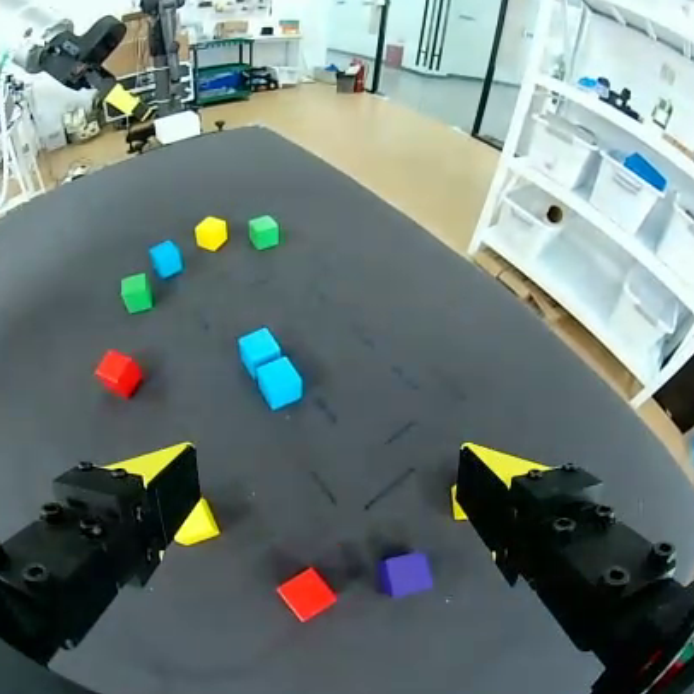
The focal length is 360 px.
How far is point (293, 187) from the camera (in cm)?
57.3
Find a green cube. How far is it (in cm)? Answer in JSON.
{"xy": [264, 228], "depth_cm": 44.2}
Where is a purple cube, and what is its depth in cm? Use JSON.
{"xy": [404, 575], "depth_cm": 20.1}
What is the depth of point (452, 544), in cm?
24.3
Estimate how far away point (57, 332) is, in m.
0.336
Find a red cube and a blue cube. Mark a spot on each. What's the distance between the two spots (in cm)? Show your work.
Red cube: at (118, 373), depth ≈ 28.3 cm
Blue cube: at (279, 378), depth ≈ 30.1 cm
Difference in the image plane ≈ 15.1 cm
Depth difference = 30.1 - 28.3 = 1.8 cm
Straight-line distance = √(difference in the image plane² + depth difference²) = √(15.1² + 1.8²) = 15.2 cm
